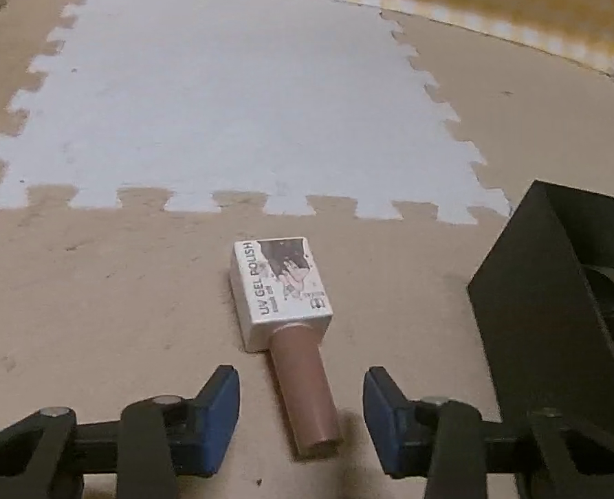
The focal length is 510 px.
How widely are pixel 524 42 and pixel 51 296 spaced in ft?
1.759

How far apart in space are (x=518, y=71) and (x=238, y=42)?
0.271m

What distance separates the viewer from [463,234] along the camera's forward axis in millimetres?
266

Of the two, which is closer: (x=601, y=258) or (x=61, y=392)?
(x=61, y=392)

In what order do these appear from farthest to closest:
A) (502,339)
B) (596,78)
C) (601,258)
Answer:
(596,78) → (601,258) → (502,339)

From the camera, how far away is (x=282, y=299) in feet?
0.601

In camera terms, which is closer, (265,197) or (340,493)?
(340,493)

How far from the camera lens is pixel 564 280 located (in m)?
0.165

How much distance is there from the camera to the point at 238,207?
0.243m

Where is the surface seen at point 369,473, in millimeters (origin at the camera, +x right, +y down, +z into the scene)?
(22, 80, 170)

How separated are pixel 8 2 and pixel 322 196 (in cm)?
33.9

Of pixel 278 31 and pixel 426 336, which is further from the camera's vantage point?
pixel 278 31

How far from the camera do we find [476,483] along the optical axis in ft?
0.234

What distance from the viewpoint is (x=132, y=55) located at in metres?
0.319

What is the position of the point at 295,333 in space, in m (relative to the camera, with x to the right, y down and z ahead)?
(-0.004, 0.029, 0.179)

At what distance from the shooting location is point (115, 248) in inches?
8.32

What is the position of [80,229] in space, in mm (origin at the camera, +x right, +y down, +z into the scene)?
(-101, -9, 213)

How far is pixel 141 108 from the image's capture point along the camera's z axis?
11.05 inches

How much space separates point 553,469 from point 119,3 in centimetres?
43.5

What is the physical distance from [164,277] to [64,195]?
70 mm

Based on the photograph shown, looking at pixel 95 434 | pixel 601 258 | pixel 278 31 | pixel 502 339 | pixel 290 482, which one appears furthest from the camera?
pixel 278 31

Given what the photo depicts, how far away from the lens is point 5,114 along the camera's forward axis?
254 mm

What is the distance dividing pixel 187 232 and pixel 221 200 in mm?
27
